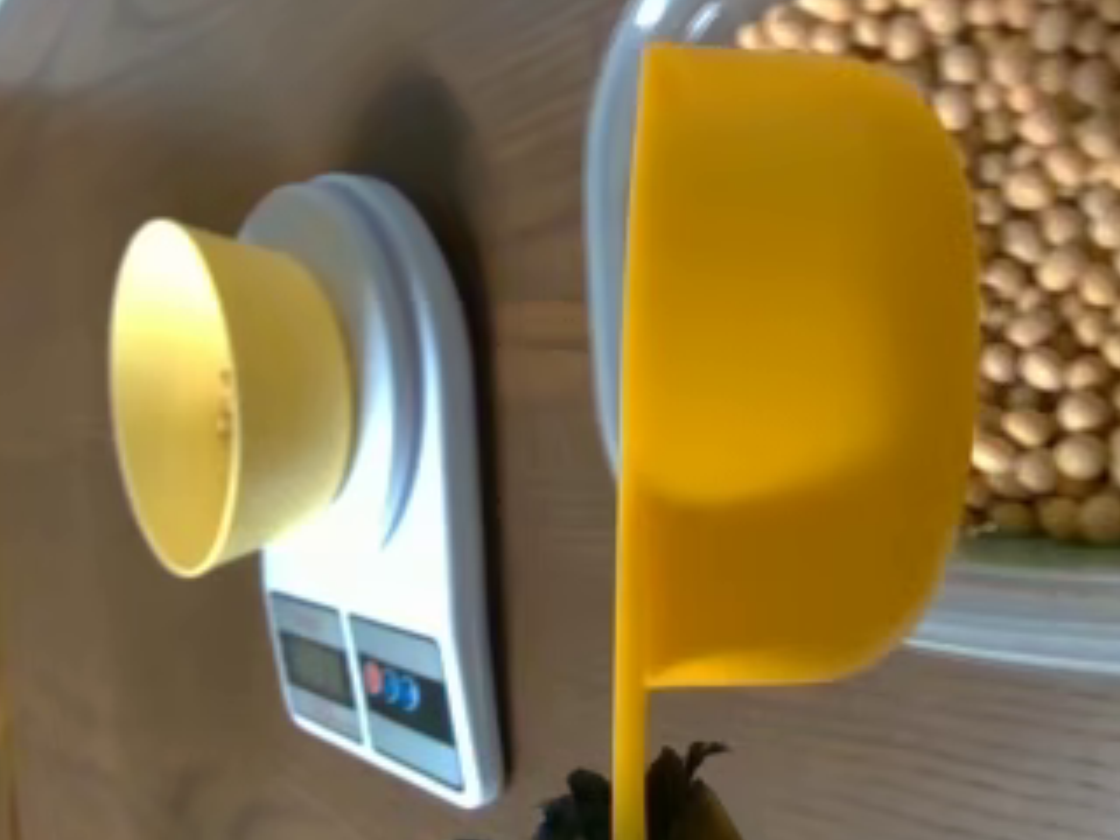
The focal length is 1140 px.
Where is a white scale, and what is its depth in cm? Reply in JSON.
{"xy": [372, 572], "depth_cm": 40.6}
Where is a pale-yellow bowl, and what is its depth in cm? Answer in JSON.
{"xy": [232, 362], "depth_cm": 33.5}
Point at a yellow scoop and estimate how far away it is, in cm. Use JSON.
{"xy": [799, 271], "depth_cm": 9.7}
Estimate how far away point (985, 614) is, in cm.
16.4
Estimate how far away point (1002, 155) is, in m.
0.175
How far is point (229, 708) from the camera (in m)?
0.594
